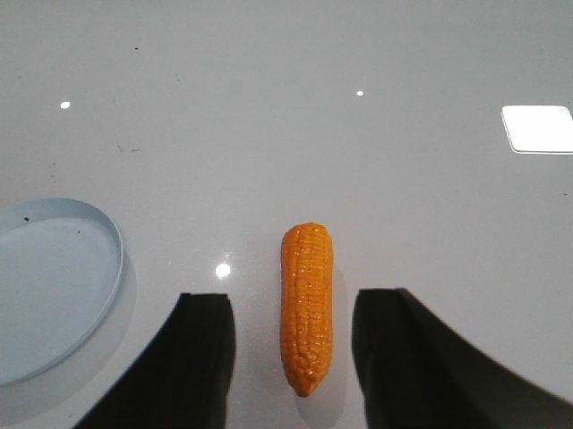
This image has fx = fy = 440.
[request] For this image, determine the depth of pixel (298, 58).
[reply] Pixel (298, 58) lies at roughly 60.1 centimeters from the camera.
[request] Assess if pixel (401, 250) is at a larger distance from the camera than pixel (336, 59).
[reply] no
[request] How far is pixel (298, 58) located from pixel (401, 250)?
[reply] Measured in 3D, the distance from pixel (298, 58) to pixel (401, 250) is 32.7 centimeters.
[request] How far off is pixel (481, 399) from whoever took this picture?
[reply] From the lens, pixel (481, 399) is about 7.2 centimeters away.
